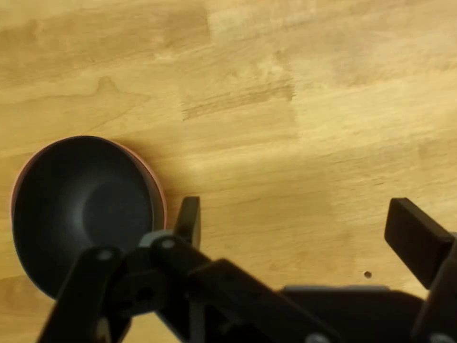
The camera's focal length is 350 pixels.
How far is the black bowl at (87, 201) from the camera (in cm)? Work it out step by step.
Real size ≈ 17.1 cm
Opposite edges: (15, 244), (145, 163)
Size in the image = sqrt((145 - 15)^2 + (244 - 163)^2) = 153 px
Depth = focal length * real size / size in the image = 350 * 17.1 / 153 = 39.1 cm
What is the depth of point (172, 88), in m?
0.415
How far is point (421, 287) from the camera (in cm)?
41.7
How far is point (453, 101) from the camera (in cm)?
39.4
